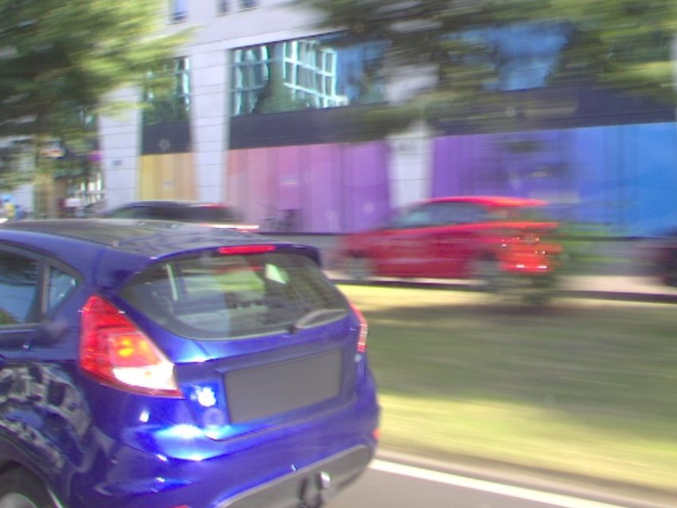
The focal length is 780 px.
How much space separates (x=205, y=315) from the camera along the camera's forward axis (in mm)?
2726

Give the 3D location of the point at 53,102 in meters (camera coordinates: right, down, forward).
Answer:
(-5.22, -2.74, 15.36)

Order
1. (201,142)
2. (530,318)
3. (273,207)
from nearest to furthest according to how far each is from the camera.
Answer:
(530,318) < (273,207) < (201,142)

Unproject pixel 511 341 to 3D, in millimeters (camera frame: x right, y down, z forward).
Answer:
(1768, 853, 7888)

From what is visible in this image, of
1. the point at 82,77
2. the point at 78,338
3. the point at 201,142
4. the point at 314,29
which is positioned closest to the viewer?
the point at 78,338

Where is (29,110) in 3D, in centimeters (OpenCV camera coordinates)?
(-580, -265, 1575)

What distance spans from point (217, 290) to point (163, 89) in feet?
46.3

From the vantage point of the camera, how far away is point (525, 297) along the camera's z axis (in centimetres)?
883

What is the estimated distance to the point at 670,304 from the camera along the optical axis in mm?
10252

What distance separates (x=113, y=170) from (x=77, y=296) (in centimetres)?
3339

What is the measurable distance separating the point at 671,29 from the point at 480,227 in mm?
4639

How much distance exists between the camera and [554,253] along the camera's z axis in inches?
337

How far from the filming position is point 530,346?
25.1ft

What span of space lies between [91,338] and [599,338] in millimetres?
5654

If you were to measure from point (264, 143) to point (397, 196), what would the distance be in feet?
21.5

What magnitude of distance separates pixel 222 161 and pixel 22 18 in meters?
15.4

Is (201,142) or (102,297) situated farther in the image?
(201,142)

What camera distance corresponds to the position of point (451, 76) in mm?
9334

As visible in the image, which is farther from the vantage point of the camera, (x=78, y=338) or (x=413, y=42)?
(x=413, y=42)

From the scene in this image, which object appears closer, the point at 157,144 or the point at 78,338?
the point at 78,338

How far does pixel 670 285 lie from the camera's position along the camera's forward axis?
32.5 feet

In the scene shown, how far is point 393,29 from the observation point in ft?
29.2

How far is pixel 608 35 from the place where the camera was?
8381 mm
